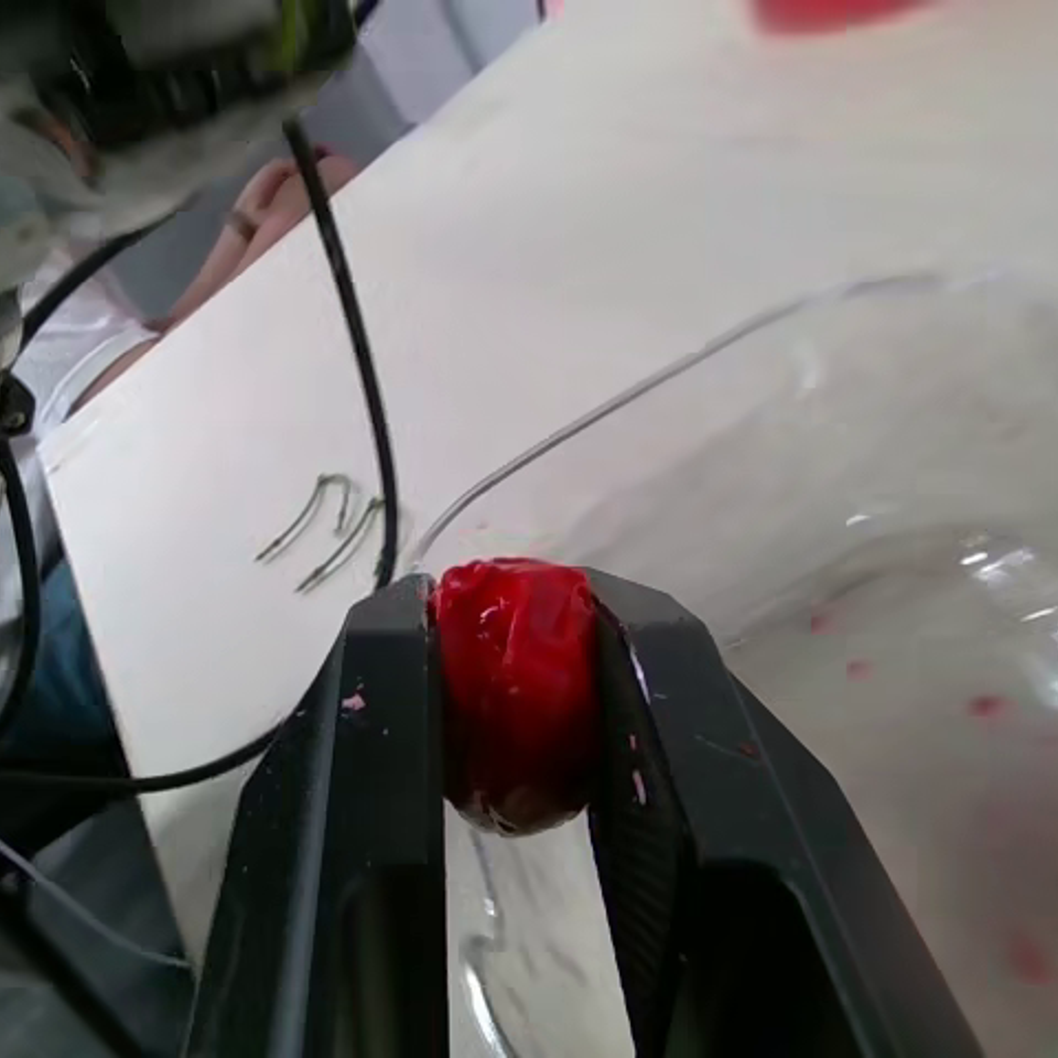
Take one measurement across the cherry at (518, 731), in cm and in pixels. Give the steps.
Physical size ≈ 2.6 cm
Edge pixels: (514, 558), (521, 833)
Size in pixels = √((521 - 514)² + (833 - 558)²) = 275 px
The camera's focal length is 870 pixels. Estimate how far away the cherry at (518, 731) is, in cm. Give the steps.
Distance = focal length · physical size / size in pixels = 870 · 2.6 / 275 = 8.2 cm
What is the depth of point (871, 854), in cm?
6.1
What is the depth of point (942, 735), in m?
0.192
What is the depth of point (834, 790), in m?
0.064
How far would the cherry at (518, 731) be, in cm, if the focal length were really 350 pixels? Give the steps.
Distance = focal length · physical size / size in pixels = 350 · 2.6 / 275 = 3.3 cm
